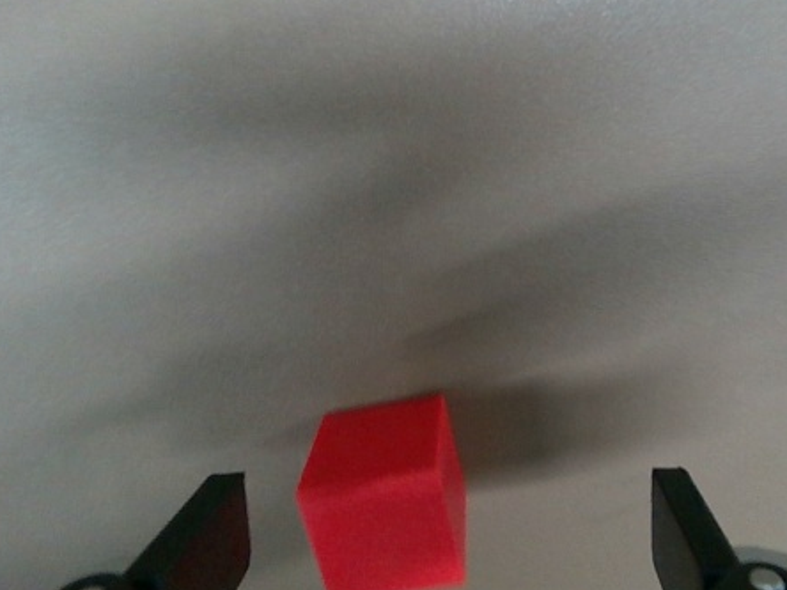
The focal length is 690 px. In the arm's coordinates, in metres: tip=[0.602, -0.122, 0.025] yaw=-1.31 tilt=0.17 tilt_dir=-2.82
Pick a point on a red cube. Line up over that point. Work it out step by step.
Red cube: pixel (381, 505)
Spot straight below the gripper: (450, 482)
Offset right in the picture ≈ -0.016 m
Offset up in the picture ≈ -0.003 m
Picture right, in the arm's axes = (cos(yaw), sin(yaw)) = (cos(-1.31), sin(-1.31)) = (0.258, -0.966)
Picture up, in the arm's axes = (-sin(yaw), cos(yaw)) = (0.966, 0.258)
Move = offset right × picture right + offset up × picture up = -0.016 × (0.258, -0.966) + (-0.003) × (0.966, 0.258) = (-0.007, 0.015) m
New position = tip + move = (0.602, -0.122) + (-0.007, 0.015) = (0.595, -0.107) m
Distance to move = √((-0.007)² + 0.015²) = 0.017 m
Already lined up (within 0.02 m)? 0.017 < 0.02, so yes
